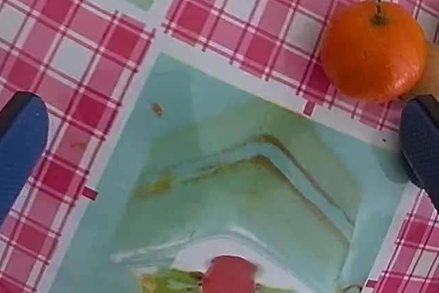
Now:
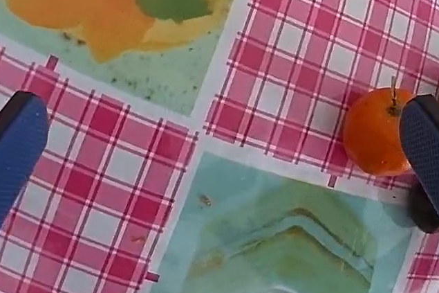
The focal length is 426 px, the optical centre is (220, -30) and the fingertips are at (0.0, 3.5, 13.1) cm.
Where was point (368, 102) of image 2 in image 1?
[349, 11]
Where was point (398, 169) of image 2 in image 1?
[383, 92]
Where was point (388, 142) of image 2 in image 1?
[369, 53]
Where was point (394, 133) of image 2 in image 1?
[375, 47]
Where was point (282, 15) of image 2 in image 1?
out of view
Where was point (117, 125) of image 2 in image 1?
[70, 13]
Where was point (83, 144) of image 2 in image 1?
[31, 31]
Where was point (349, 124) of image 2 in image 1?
[328, 38]
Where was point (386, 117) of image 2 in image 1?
[368, 26]
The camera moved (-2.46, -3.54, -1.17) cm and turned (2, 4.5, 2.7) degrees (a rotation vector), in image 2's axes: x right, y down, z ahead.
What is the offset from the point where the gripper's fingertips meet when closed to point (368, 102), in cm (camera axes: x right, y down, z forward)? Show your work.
In image 1: (349, 11)
Lens distortion: too large to triangulate
Estimated depth ≈ 15.7 cm
Right of the camera ≈ 5.9 cm
Down from the camera ≈ 5.3 cm
Offset = (right, down, depth) - fingertips = (5.9, 5.3, 15.7) - (0.0, 3.5, 13.1) = (5.9, 1.8, 2.6) cm
Is that point where the fingertips would close? no
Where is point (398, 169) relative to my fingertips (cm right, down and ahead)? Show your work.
In image 1: (383, 92)
Lens distortion: too large to triangulate
Estimated depth ≈ 14.5 cm
Right of the camera ≈ 7.0 cm
Down from the camera ≈ 7.9 cm
Offset = (right, down, depth) - fingertips = (7.0, 7.9, 14.5) - (0.0, 3.5, 13.1) = (7.0, 4.4, 1.4) cm
Is that point where the fingertips would close? no
